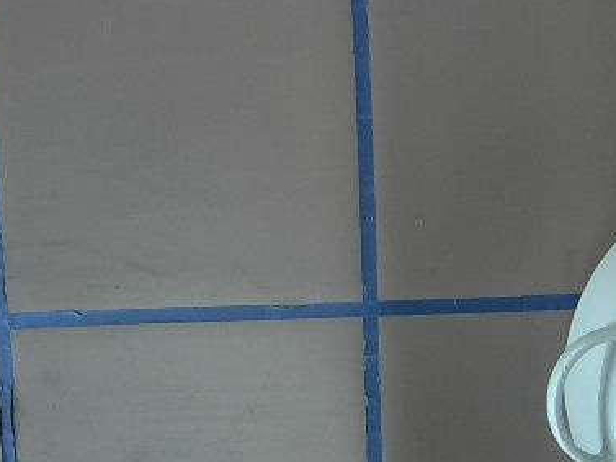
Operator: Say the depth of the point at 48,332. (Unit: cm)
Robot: Roughly 49.5 cm.
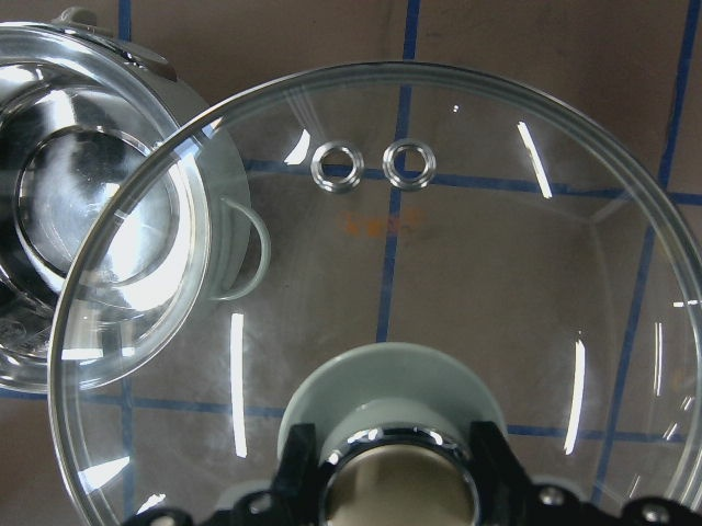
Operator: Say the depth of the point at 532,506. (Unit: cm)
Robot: Roughly 10.8 cm.
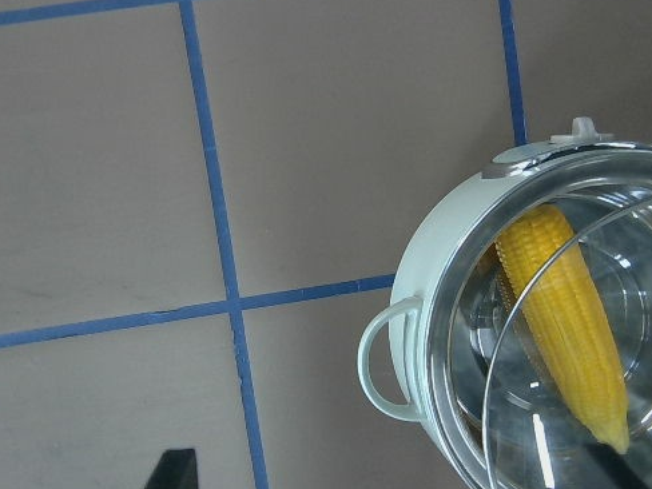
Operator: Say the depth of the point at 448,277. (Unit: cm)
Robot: Roughly 35.4 cm.
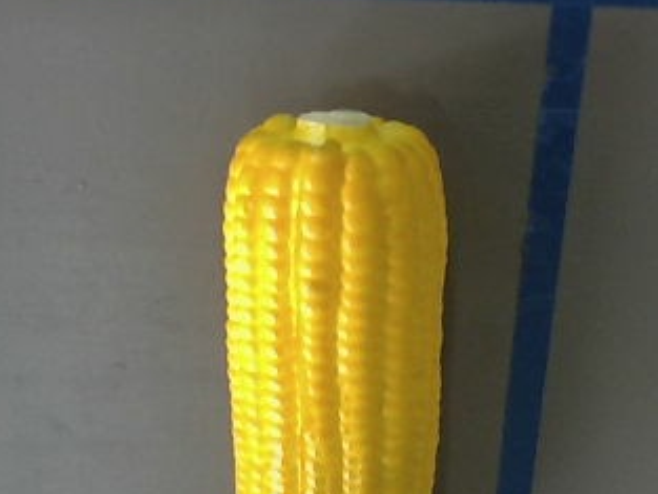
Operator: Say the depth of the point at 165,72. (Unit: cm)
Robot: Roughly 23.4 cm.
